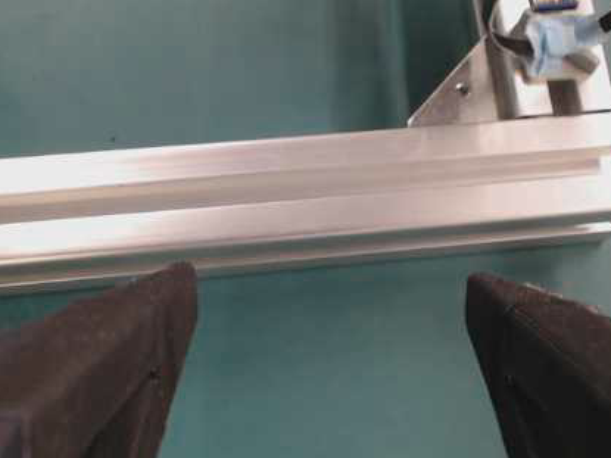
[request] the camera and the spot at column 293, row 314 more than 60 centimeters apart?
1: Yes
2: No
[reply] 2
[request] Any idea how far the spot at column 217, row 345 is from the spot at column 94, row 342?
1: 24.1 centimeters
2: 15.2 centimeters
[reply] 2
[request] Give me the range from the camera to the spot at column 217, row 345.
1: 26.6 centimeters
2: 38.3 centimeters
3: 55.2 centimeters
4: 79.4 centimeters
[reply] 1
[request] Let me know the depth of the spot at column 340, row 361.
1: 51.6 centimeters
2: 7.1 centimeters
3: 26.7 centimeters
4: 13.8 centimeters
[reply] 3
[request] What's the extra depth of the spot at column 205, row 329 beyond the spot at column 94, row 342?
1: 15.2 centimeters
2: 32.8 centimeters
[reply] 1
[request] How far is the spot at column 532, row 183 from where the picture was taken?
1: 7.2 centimeters
2: 13.6 centimeters
3: 25.7 centimeters
4: 48.8 centimeters
[reply] 3
